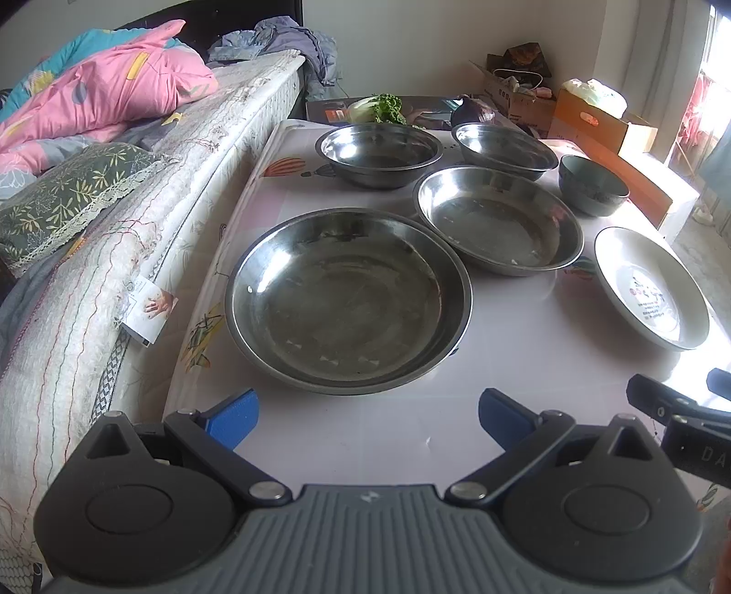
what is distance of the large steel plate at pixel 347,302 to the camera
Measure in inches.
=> approximately 11.7 inches
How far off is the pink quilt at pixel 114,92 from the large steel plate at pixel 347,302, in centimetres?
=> approximately 72.6 centimetres
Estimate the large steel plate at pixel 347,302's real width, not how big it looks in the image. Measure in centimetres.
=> approximately 19.5 centimetres
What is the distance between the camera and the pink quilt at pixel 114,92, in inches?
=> approximately 18.2 inches
